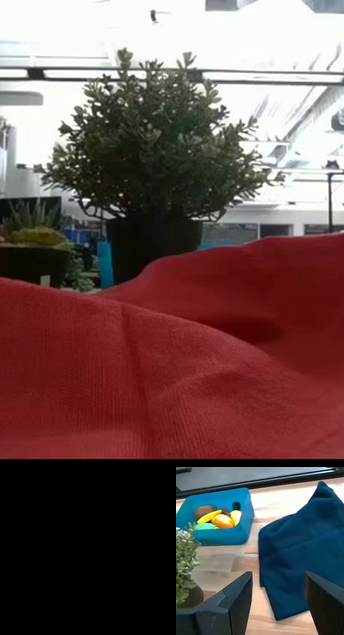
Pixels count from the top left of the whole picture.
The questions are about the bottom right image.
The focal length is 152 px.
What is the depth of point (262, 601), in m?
0.27
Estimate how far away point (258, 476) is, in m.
0.47
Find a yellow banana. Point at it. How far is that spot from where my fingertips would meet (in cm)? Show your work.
Where the fingertips would meet: pixel (280, 577), depth ≈ 10.9 cm
Yellow banana: pixel (209, 517), depth ≈ 37.7 cm
Forward = object depth − fingertip depth = 37.7 − 10.9 = 26.8 cm
Right of the fingertips ≈ -15.2 cm
Down from the fingertips ≈ -10.4 cm
Distance = √(forward² + right² + down²) = √(26.8² + (-15.2)² + (-10.4)²) = 32.5 cm
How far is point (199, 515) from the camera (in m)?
0.39
